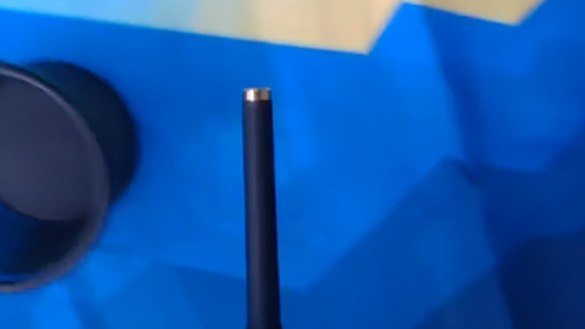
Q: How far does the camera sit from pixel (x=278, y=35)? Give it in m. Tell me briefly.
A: About 0.373 m.
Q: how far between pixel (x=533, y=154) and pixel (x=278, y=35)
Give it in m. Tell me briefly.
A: Just about 0.147 m.
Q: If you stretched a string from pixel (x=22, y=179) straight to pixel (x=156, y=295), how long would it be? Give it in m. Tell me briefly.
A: Best guess: 0.091 m.
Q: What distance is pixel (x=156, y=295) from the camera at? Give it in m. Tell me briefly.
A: Approximately 0.391 m.
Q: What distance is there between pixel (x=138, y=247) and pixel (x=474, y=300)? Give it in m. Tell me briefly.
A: approx 0.183 m
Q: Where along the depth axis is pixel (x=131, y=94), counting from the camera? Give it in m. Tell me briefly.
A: The camera is 0.373 m from pixel (x=131, y=94).
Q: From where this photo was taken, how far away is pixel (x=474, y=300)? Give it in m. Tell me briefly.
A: It's 0.401 m away.
